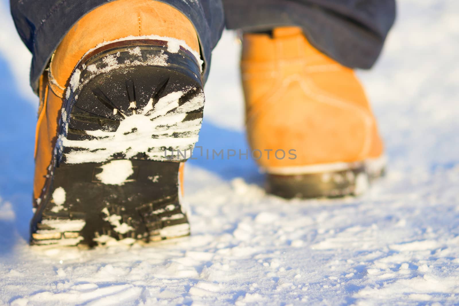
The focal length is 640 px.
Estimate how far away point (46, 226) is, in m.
0.392
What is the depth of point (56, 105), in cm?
38.5
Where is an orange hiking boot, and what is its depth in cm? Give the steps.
Position in the image: (307, 118)
Opposite edges: (260, 34), (350, 193)
Size in the image = sqrt((350 - 260)**2 + (193 - 34)**2) = 183 px
Real size ~ 16.0 cm
Depth = focal length * real size / size in the image = 640 * 16.0 / 183 = 56.0 cm
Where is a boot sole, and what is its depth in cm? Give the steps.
Position in the image: (122, 148)
Opposite edges: (87, 245), (162, 42)
Size in the image = sqrt((162 - 87)**2 + (245 - 42)**2) = 216 px
Real size ~ 12.6 cm
Depth = focal length * real size / size in the image = 640 * 12.6 / 216 = 37.3 cm
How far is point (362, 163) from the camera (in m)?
0.571
